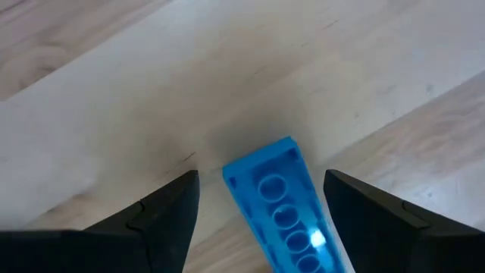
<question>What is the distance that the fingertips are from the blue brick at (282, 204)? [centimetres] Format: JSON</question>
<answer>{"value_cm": 1.2}</answer>
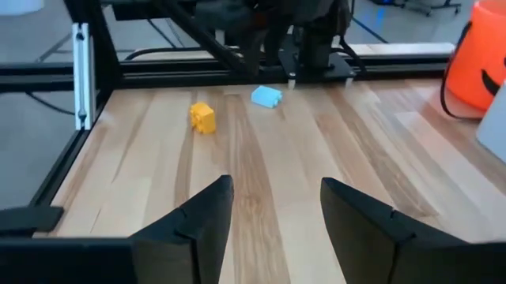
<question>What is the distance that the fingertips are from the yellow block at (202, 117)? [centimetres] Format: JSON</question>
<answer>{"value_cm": 24.7}</answer>
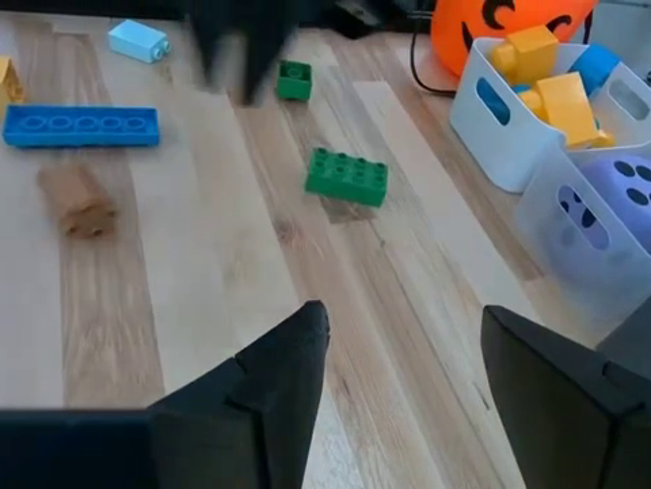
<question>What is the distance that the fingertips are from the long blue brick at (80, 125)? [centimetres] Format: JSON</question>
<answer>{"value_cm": 32.3}</answer>
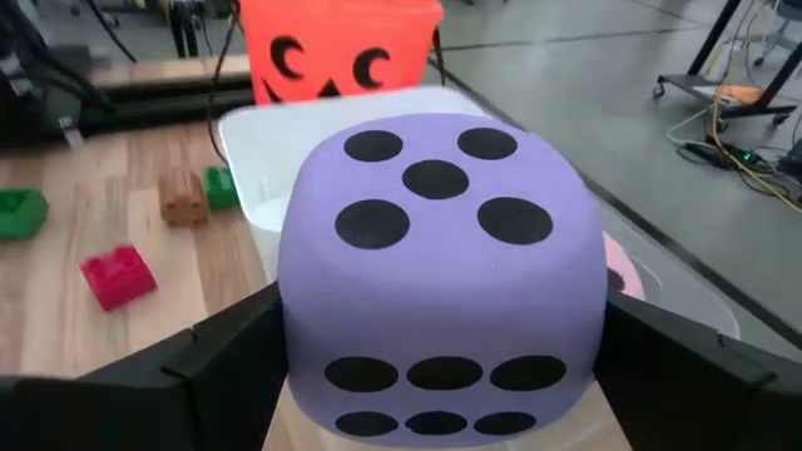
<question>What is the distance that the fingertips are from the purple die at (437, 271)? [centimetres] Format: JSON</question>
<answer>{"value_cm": 3.0}</answer>
